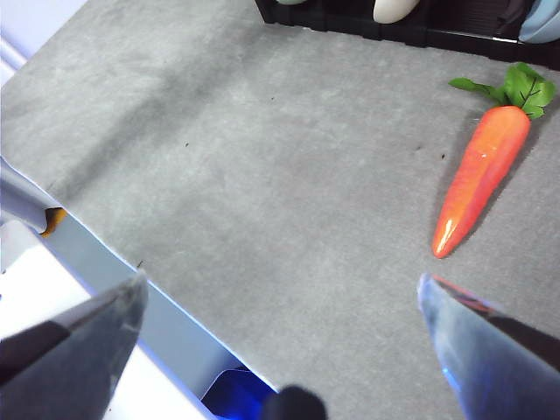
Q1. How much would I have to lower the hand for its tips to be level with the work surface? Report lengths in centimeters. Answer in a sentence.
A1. To bring its tips level with the work surface, the hand must descend 20.9 centimetres.

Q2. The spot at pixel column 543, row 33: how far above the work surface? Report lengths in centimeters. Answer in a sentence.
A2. Relative to the work surface, the height of the spot at pixel column 543, row 33 is 4.7 centimetres.

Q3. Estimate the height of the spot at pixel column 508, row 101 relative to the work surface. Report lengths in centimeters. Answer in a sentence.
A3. Measured up from the work surface, the spot at pixel column 508, row 101 is at 2.1 centimetres.

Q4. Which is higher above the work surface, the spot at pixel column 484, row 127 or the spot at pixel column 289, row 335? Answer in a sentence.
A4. Of the spot at pixel column 484, row 127 and the spot at pixel column 289, row 335, the spot at pixel column 484, row 127 is higher.

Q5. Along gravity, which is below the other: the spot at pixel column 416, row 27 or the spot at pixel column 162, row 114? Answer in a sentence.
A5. The one that's lower is the spot at pixel column 162, row 114.

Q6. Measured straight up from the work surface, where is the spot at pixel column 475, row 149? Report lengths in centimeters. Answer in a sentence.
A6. The spot at pixel column 475, row 149 is 3.6 centimetres above the work surface.

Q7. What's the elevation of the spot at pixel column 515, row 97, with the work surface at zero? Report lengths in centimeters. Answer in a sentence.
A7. Measured up from the work surface, the spot at pixel column 515, row 97 is at 2.6 centimetres.

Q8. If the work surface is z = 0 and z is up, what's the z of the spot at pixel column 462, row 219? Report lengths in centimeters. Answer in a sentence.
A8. The spot at pixel column 462, row 219 is 2.1 centimetres above the work surface.

